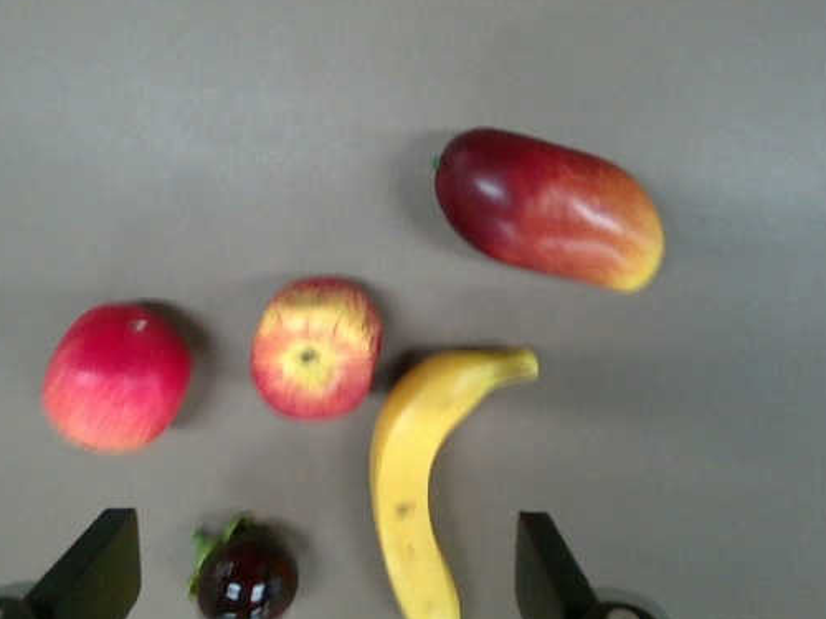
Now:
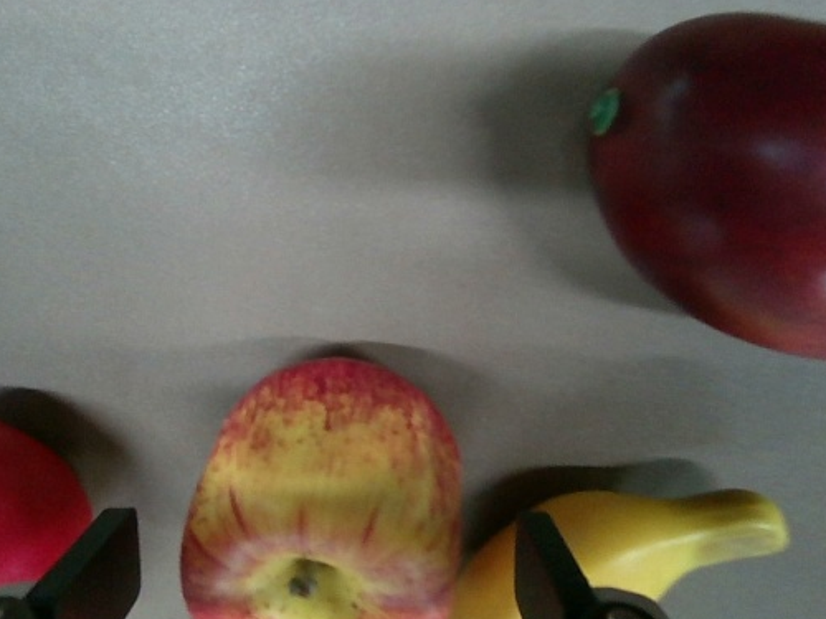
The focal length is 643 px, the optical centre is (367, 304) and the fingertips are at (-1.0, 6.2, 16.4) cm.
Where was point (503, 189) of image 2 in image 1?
[403, 201]
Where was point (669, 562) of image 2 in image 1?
[482, 382]
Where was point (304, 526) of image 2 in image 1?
[308, 327]
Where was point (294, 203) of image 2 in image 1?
[304, 205]
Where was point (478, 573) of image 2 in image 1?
[392, 390]
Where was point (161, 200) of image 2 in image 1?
[238, 202]
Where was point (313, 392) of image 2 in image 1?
[312, 285]
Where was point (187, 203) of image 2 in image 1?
[251, 204]
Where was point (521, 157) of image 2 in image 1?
[410, 186]
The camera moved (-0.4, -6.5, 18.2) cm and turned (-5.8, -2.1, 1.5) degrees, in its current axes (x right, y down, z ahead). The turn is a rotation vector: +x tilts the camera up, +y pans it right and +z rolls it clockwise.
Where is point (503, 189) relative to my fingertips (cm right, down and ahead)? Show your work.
In image 1: (403, 201)
Lens distortion: small
With the camera's turn undone = (403, 201) rotated by (5.8, 2.1, -1.5) degrees = (424, 131)
Shift in x = 424 - 503 = -79 px
Pixels from centre = 424 - 367 = 57 px
Depth = (focal length * move right - pixels from centre * move ahead) / shift = (643 * (-0.4) - 57 * 18.2) / (-79) = (-257.2 - 1037.4) / (-79) = -1294.6 / (-79) = 16.4 cm
Right of the camera = (x - centre x) * depth / focal length = (503 - 367) * 16.4 / 643 = 3.5 cm
Down from the camera = (y - centre y) * depth / focal length = (189 - 304) * 16.4 / 643 = -2.9 cm
Offset = (right, down, depth) - fingertips = (3.5, -2.9, 16.4) - (-1.0, 6.2, 16.4) = (4.5, -9.1, 0.0) cm
Between the fingers? no
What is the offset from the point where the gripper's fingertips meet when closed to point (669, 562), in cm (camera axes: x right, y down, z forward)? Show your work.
In image 1: (482, 382)
Lens distortion: small
With the camera's turn undone = (482, 382) rotated by (5.8, 2.1, -1.5) degrees = (507, 314)
Shift in y = 314 - 562 = -248 px
Pixels from centre = 314 - 304 = 10 px
Depth = (focal length * move down - pixels from centre * move ahead) / shift = (643 * (-6.5) - 10 * 18.2) / (-248) = (-4179.5 - 182) / (-248) = -4361.5 / (-248) = 17.6 cm
Right of the camera ~ 8.4 cm
Down from the camera ~ 7.2 cm
Offset = (right, down, depth) - fingertips = (8.4, 7.2, 17.6) - (-1.0, 6.2, 16.4) = (9.4, 1.0, 1.2) cm
Between the fingers? no
